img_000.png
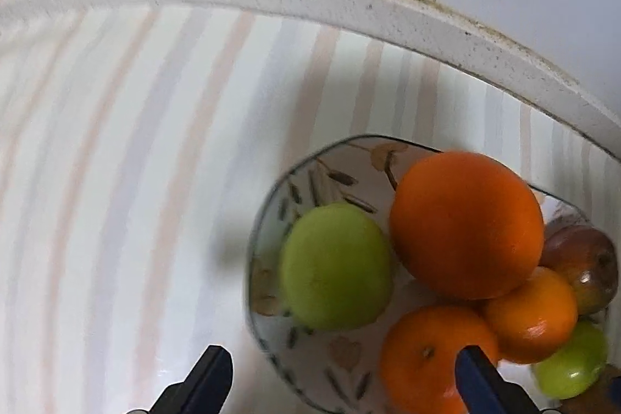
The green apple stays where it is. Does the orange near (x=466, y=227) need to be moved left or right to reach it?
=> left
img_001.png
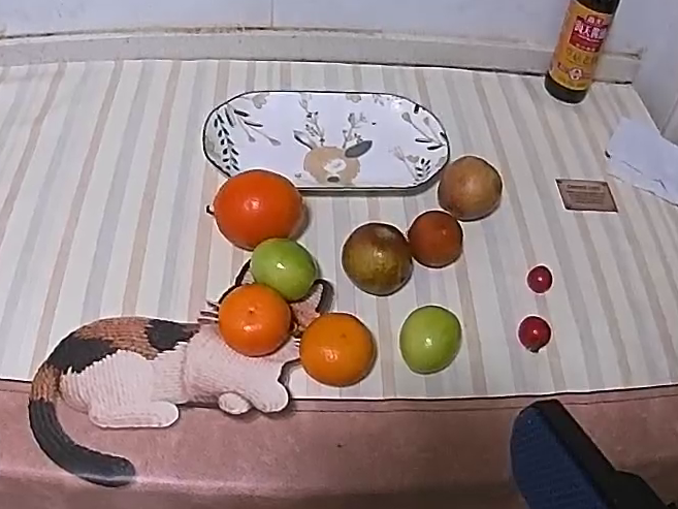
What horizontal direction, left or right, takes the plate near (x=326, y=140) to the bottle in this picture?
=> right
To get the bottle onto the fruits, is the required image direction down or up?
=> down
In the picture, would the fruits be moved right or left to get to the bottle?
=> right
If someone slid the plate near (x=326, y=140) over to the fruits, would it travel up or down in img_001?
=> down
